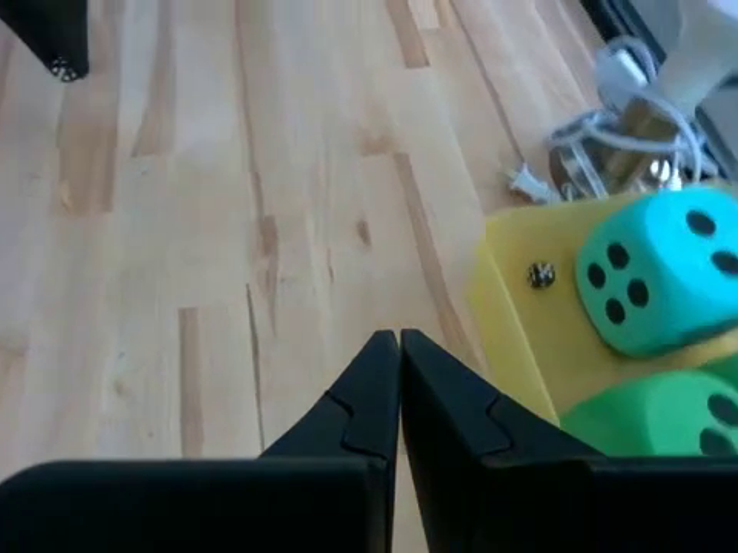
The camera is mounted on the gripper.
> Please report the distance between the lens and the teal die seen at (683, 272).
1) 26.8 centimetres
2) 13.4 centimetres
1
> Distance of pixel (594, 251) from camera < 80 centimetres?
1) No
2) Yes
2
> Depth to pixel (417, 340), please.
1) 5.8 centimetres
2) 10.1 centimetres
3) 3.4 centimetres
2
> What's the distance from my viewpoint to pixel (374, 430)?
1) 26.1 centimetres
2) 13.0 centimetres
3) 3.2 centimetres
4) 6.5 centimetres
4
> How far is pixel (691, 142) from me, looking through this camera?
1) 56.2 centimetres
2) 172.0 centimetres
3) 32.2 centimetres
4) 98.4 centimetres
3
> From where this photo was taken, how far away is pixel (76, 46)?
1) 34.2 centimetres
2) 59.1 centimetres
1
